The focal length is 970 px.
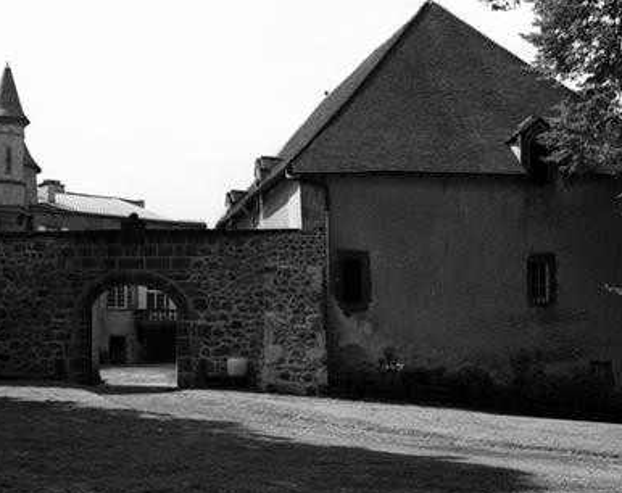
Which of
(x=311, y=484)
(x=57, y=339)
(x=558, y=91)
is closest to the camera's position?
(x=311, y=484)

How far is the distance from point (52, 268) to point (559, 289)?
13837 mm

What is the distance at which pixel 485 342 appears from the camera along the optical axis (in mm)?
26492

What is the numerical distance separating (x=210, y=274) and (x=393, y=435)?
8.85 m

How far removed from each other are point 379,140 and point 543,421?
897 cm

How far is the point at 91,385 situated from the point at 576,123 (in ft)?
41.6

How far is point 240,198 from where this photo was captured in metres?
34.8

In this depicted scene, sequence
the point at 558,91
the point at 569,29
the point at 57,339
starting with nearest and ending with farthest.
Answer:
the point at 569,29, the point at 57,339, the point at 558,91

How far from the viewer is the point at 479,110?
28.4 metres

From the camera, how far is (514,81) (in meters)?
29.7

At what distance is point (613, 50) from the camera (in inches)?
675

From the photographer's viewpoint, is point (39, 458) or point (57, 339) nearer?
point (39, 458)

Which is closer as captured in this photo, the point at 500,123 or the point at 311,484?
the point at 311,484

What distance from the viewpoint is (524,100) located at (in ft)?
95.2

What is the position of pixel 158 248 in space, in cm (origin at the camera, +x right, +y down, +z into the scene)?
(-390, 6, 2459)

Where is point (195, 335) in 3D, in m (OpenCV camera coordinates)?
(-2.93, 2.27, 24.36)

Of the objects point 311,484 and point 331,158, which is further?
point 331,158

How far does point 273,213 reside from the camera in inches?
1142

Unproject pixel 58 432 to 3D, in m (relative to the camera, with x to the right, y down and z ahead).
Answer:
(-3.59, 2.65, 13.43)

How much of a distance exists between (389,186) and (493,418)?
7.45 metres

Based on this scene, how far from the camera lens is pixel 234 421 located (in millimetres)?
17066

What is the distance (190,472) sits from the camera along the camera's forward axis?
10.5 meters

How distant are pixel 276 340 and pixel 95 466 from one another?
13.9m
